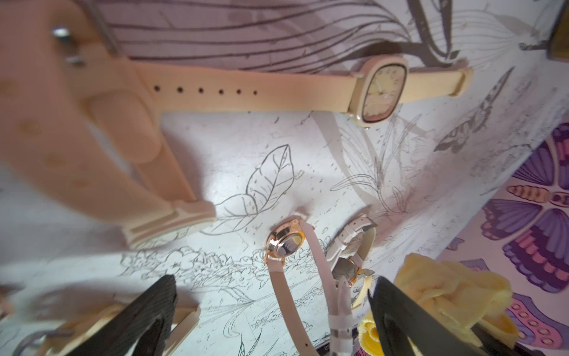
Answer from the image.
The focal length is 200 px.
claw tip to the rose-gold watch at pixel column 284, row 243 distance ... 42 millimetres.
